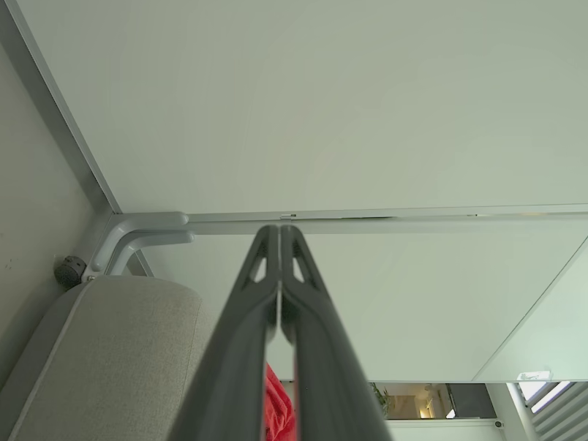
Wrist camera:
Point 140,35 and point 348,295 differ in depth, and the closer of them is point 140,35.
Comparing point 169,137 with point 524,231, the nearer to the camera is point 169,137.
In camera coordinates, point 165,328 has a depth of 592mm.
Point 532,122 and point 578,84 sit about 86mm from each other.
The camera's distance to point 532,122 comes out to 664mm.
The camera is separated from point 578,84 by 610mm.
